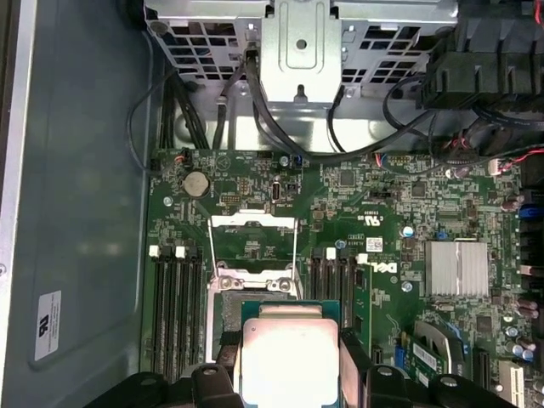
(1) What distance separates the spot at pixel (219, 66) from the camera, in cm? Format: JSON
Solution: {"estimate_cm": 26.8}
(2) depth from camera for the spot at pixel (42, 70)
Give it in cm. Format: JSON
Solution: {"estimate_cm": 13.9}
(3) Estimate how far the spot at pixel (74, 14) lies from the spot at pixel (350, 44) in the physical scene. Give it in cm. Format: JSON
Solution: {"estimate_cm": 16.6}
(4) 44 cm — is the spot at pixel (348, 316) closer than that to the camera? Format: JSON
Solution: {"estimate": true}
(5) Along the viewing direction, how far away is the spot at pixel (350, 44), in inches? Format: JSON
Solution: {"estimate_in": 9.0}
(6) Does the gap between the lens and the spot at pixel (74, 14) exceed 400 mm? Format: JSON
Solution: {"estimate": false}
